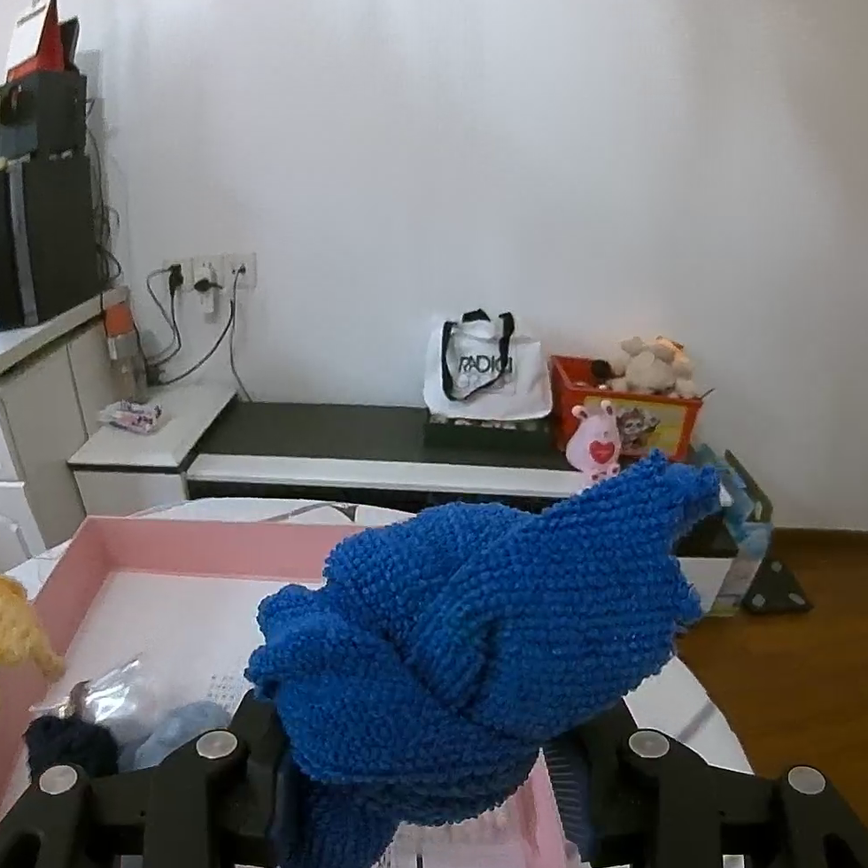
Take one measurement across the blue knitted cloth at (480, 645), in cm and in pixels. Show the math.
Actual size: about 4.0 cm
Opposite edges: (404, 521), (543, 748)
Size in pixels = sqrt((543 - 404)^2 + (748 - 521)^2) = 266 px
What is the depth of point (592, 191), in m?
1.103
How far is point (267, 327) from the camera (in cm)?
131.1
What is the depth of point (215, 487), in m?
1.098
